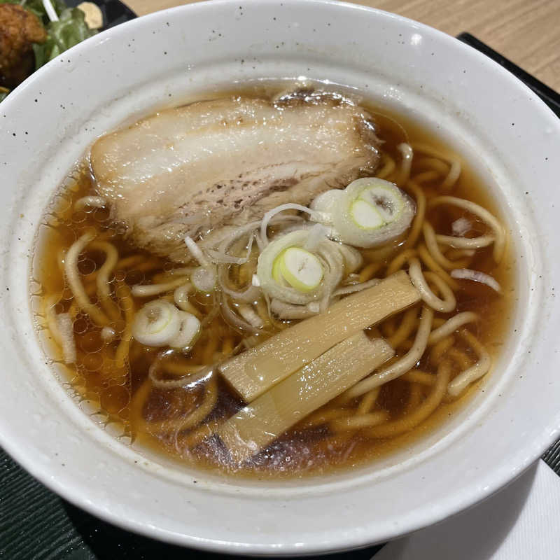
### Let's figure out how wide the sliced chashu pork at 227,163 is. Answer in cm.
4.5 cm

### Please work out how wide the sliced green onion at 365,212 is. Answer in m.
0.024 m

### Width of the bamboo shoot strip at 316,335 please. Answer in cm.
1.1 cm

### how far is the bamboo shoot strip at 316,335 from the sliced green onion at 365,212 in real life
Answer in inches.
2.0 in

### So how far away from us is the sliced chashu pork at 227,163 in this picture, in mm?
277 mm

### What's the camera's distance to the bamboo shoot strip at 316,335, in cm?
25.0 cm

